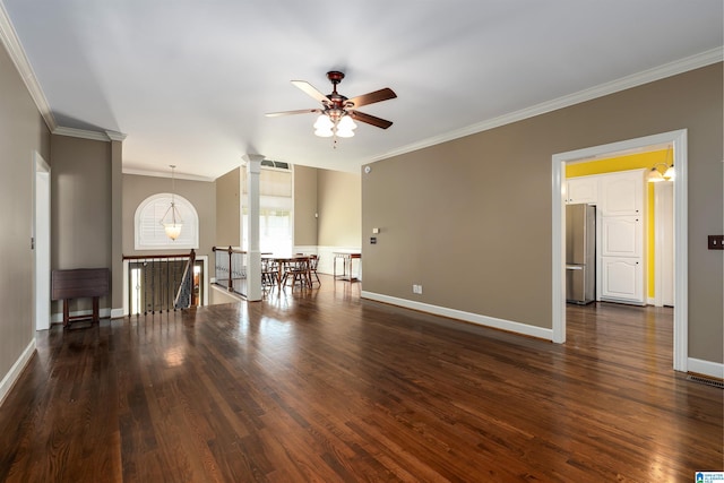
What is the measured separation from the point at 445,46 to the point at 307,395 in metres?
2.96

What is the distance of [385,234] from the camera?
6.21 metres

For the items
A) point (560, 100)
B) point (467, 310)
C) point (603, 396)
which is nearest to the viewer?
point (603, 396)

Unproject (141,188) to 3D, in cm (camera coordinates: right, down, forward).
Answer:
(-532, -128, 809)

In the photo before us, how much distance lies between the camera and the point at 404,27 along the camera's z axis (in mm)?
2430

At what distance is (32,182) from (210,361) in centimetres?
265

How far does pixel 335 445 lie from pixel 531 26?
3.13 meters

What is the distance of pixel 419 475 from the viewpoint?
5.62 ft

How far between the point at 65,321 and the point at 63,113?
2.79m

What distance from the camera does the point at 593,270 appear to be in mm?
6164

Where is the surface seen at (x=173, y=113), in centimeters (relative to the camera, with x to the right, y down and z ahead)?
(-234, -159, 416)

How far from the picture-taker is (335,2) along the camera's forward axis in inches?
86.0

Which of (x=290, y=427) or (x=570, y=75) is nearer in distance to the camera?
(x=290, y=427)

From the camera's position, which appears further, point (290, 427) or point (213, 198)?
point (213, 198)

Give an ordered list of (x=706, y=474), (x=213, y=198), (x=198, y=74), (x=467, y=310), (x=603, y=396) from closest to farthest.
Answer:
(x=706, y=474), (x=603, y=396), (x=198, y=74), (x=467, y=310), (x=213, y=198)

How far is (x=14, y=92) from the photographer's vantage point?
2.86m

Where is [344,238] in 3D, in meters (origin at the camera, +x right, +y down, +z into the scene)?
(-0.57, -0.11, 10.84)

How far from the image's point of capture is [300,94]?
11.7 feet

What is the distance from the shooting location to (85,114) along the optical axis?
13.8 feet

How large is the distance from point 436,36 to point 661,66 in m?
2.19

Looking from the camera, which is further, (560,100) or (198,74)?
(560,100)

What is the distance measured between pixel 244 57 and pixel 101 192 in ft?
12.3

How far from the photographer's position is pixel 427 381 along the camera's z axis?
2846 millimetres
